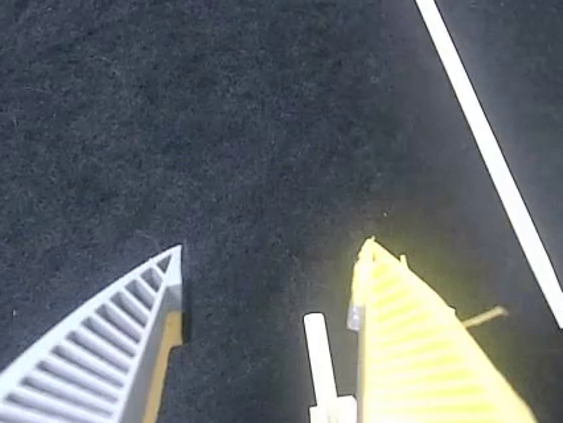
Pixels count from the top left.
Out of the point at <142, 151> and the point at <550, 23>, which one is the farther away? The farther one is the point at <550, 23>.
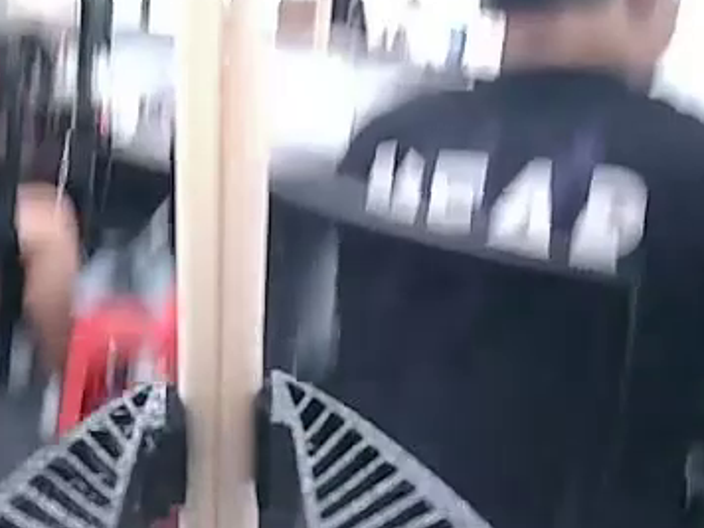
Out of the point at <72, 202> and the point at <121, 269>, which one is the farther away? The farther one is the point at <72, 202>.
